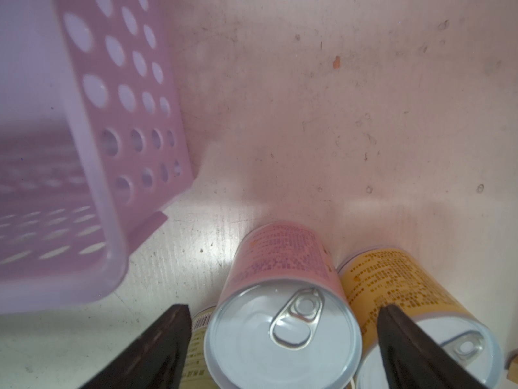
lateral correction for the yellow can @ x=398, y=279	right 2.5 in
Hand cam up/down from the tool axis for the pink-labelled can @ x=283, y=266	up
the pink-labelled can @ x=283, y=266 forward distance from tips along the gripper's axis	0.7 in
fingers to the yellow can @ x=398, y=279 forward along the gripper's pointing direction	1.3 in
